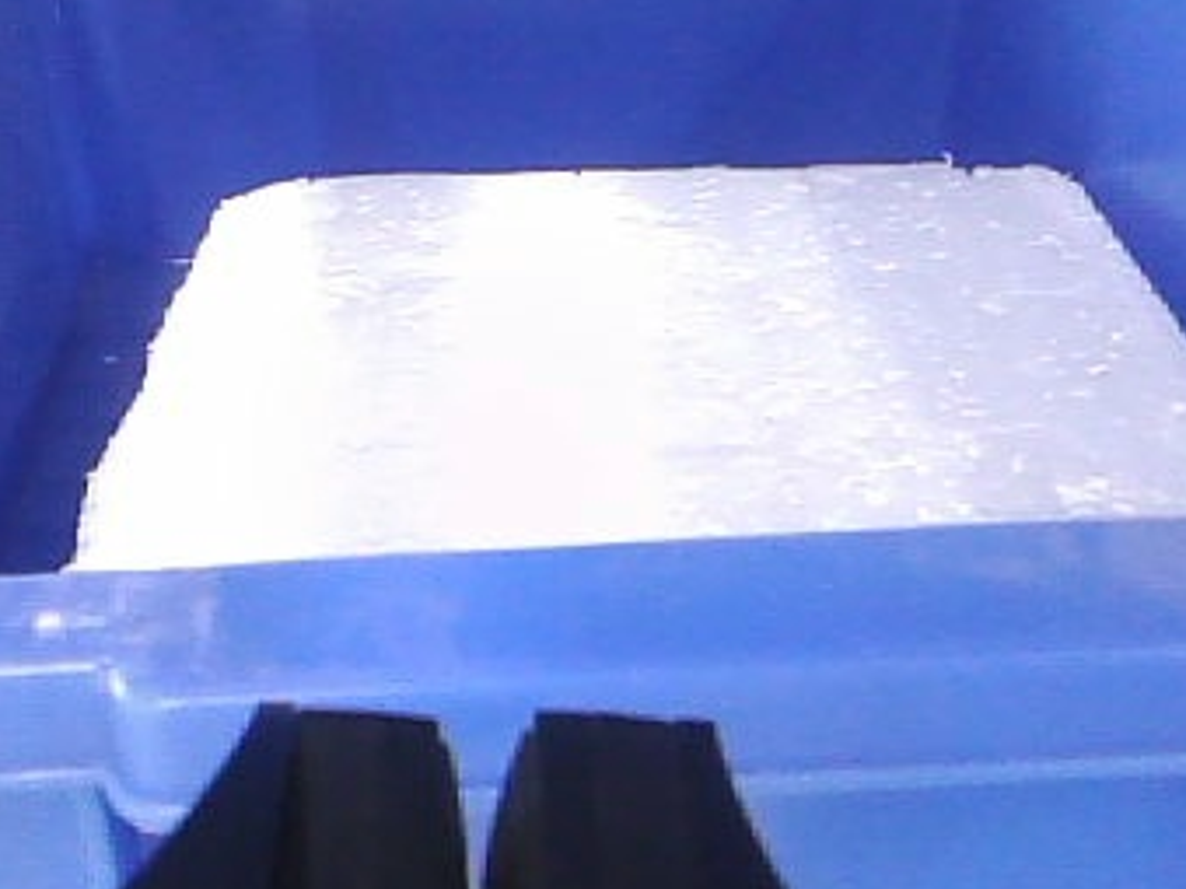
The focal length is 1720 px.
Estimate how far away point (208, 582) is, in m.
0.161
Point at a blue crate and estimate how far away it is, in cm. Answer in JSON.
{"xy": [505, 635], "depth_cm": 15.1}
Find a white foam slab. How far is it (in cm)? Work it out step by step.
Pixel: (676, 355)
Edges: (146, 379), (1181, 329)
Size in pixels = sqrt((1181 - 146)**2 + (379 - 329)**2) = 1036 px
Real size ~ 23.8 cm
Distance from the camera = focal length * real size / size in pixels = 1720 * 23.8 / 1036 = 39.5 cm
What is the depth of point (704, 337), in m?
0.405
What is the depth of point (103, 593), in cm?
16.4
